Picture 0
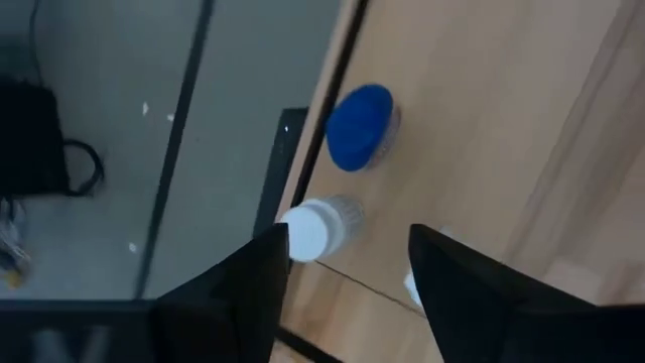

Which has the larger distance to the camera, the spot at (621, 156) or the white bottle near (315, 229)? spot at (621, 156)
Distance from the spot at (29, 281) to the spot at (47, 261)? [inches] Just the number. 8.9
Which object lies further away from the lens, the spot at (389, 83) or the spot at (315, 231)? spot at (389, 83)
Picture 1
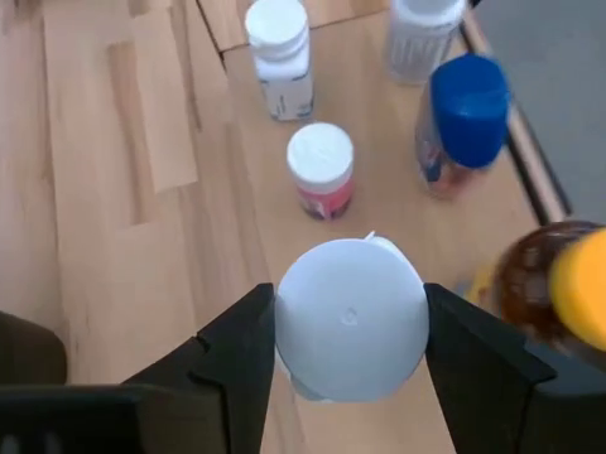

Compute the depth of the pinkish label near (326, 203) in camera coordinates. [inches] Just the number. 10.4
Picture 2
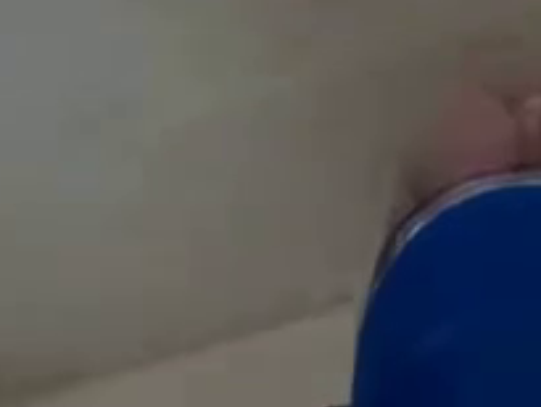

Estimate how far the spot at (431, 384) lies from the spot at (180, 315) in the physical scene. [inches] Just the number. 4.4
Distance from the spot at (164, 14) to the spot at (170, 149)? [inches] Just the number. 1.0
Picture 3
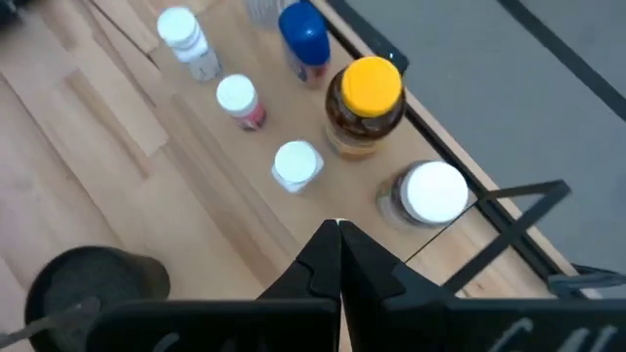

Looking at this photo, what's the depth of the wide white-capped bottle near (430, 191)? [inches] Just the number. 10.3
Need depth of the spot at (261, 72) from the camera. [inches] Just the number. 15.8
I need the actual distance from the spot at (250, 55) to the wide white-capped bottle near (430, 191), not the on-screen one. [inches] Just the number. 11.1
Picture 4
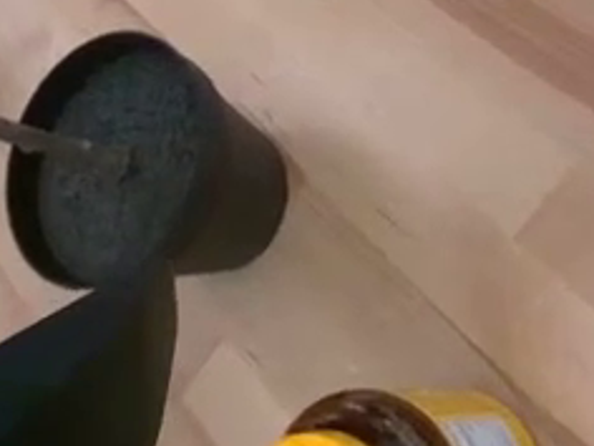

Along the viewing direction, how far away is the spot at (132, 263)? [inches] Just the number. 14.5
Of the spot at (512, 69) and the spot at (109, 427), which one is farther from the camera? spot at (512, 69)
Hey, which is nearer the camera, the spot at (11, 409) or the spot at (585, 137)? spot at (11, 409)
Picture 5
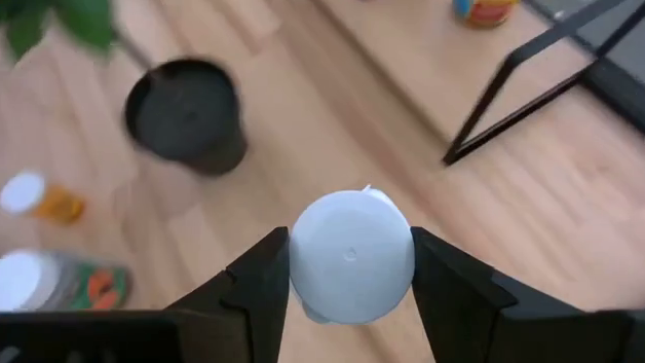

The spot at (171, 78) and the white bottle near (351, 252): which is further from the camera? spot at (171, 78)
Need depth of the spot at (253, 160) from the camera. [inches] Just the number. 16.6
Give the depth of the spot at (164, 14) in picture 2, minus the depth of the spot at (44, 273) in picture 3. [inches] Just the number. -6.9
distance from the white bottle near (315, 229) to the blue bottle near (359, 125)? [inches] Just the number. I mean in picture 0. 3.3
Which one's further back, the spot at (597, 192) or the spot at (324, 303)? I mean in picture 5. spot at (597, 192)
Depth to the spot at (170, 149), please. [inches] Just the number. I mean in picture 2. 6.6
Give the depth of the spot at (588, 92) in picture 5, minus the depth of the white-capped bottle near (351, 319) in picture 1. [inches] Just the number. 12.4
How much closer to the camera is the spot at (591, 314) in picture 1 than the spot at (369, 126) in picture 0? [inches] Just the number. 3.4
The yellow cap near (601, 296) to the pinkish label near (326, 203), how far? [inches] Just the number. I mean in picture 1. 6.1
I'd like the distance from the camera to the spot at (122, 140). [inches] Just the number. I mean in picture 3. 17.4
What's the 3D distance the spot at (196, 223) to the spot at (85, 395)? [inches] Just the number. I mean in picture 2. 2.0
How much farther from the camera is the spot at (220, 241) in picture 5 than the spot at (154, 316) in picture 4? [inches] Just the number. 11.3
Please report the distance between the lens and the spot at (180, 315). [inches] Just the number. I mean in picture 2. 7.2
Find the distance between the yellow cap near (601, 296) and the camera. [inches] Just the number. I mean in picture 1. 5.8
